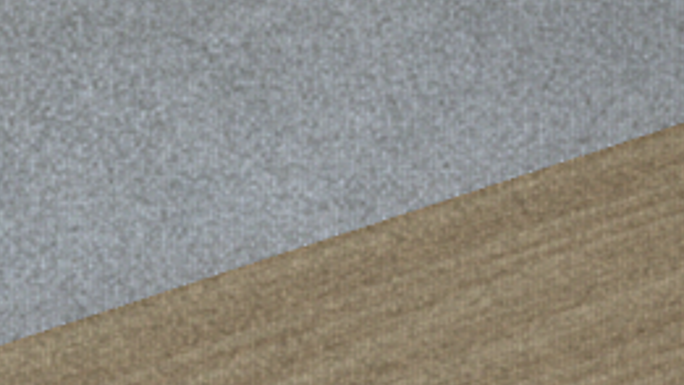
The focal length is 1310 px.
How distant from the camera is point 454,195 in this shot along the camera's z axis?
0.610 ft

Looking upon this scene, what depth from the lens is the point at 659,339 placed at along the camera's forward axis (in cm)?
18.0

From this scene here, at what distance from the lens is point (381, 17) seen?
0.190 metres

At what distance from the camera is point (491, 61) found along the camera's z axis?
0.189 metres

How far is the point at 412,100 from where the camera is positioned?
0.617ft

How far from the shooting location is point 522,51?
18.9 centimetres
